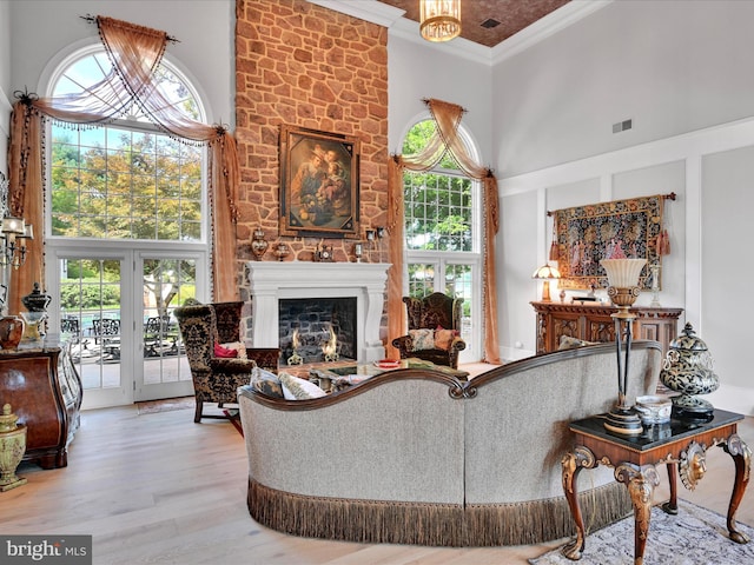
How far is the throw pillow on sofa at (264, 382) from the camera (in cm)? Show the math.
Opposite edges: (250, 376), (282, 390)
Actual size: about 19.5 cm
Apparent size = sqrt((282 - 250)^2 + (390 - 376)^2) = 35 px
Focal length: about 470 px
Distance = focal length * actual size / apparent size = 470 * 19.5 / 35 = 261.9 cm
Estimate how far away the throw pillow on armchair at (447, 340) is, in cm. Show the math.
Opposite edges: (434, 336), (458, 336)
Actual size: about 29.5 cm
Apparent size = 458 - 434 = 24 px
Distance = focal length * actual size / apparent size = 470 * 29.5 / 24 = 577.7 cm
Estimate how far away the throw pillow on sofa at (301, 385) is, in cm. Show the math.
Opposite edges: (278, 377), (326, 394)
Actual size: about 27.4 cm
Apparent size = sqrt((326 - 278)^2 + (394 - 377)^2) = 51 px
Distance = focal length * actual size / apparent size = 470 * 27.4 / 51 = 252.5 cm
